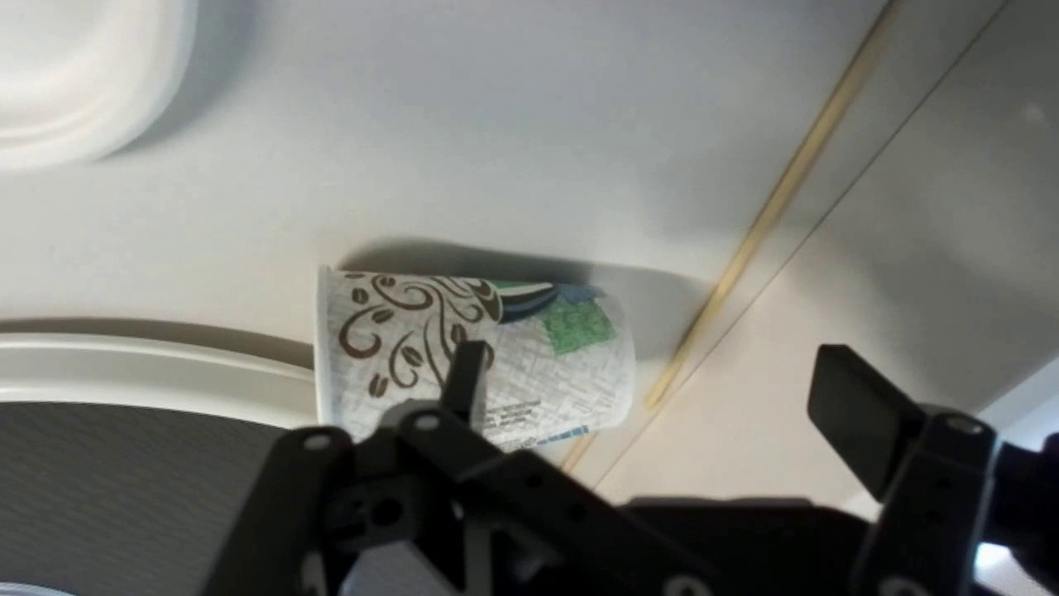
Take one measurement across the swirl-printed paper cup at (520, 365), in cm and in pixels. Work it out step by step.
Real size ≈ 11.4 cm
Opposite edges: (315, 352), (632, 373)
Apparent size = sqrt((632 - 315)^2 + (373 - 352)^2) = 318 px
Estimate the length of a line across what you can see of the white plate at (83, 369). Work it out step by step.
Real size ≈ 2.6 cm
Opposite edges: (156, 407), (162, 342)
Apparent size = sqrt((162 - 156)^2 + (407 - 342)^2) = 65 px
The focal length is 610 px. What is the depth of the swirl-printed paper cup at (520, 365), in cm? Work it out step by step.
Distance from the camera = focal length * real size / apparent size = 610 * 11.4 / 318 = 21.9 cm
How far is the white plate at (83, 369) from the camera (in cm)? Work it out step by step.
Distance from the camera = focal length * real size / apparent size = 610 * 2.6 / 65 = 24.4 cm
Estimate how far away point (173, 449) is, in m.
0.282
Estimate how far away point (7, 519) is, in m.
0.310
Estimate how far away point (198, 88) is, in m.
0.192
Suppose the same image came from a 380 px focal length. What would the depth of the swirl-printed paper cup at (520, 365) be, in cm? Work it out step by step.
Distance from the camera = focal length * real size / apparent size = 380 * 11.4 / 318 = 13.6 cm
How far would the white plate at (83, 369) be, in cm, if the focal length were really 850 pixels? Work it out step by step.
Distance from the camera = focal length * real size / apparent size = 850 * 2.6 / 65 = 34.0 cm
